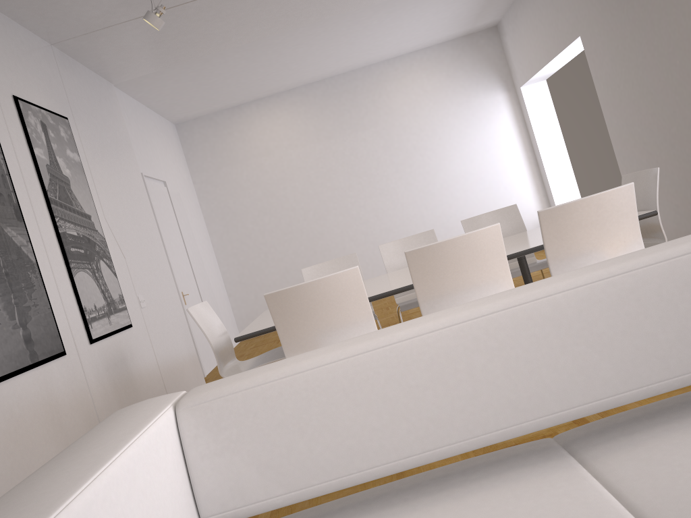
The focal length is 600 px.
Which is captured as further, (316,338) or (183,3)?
(183,3)

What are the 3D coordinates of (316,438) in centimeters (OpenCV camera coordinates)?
(-6, 38, 118)

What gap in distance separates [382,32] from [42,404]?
6231 mm

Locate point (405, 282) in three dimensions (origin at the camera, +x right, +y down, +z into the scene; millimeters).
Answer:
(342, 209, 3428)

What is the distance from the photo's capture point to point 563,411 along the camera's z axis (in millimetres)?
1168

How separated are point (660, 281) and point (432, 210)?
8.12m

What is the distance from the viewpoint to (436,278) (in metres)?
2.88

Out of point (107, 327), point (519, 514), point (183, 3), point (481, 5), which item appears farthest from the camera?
point (481, 5)

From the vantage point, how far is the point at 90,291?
14.1ft

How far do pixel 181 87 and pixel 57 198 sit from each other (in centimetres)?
378

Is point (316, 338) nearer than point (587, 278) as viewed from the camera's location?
No

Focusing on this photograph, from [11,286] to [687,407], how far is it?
3.35 m

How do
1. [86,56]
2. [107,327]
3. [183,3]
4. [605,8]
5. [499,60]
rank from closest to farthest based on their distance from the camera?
[107,327] < [183,3] < [86,56] < [605,8] < [499,60]

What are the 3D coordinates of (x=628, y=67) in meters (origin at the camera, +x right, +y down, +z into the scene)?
(2.78, -1.75, 5.87)

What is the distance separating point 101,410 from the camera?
3983 millimetres

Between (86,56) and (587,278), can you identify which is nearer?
(587,278)

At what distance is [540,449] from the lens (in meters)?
1.28

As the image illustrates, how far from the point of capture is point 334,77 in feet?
30.3

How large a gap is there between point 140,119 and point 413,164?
4.02 m

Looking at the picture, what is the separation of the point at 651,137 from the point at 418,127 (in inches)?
155

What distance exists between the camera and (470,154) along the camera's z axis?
9234 mm

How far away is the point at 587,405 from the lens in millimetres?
1166

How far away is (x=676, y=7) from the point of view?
489 cm
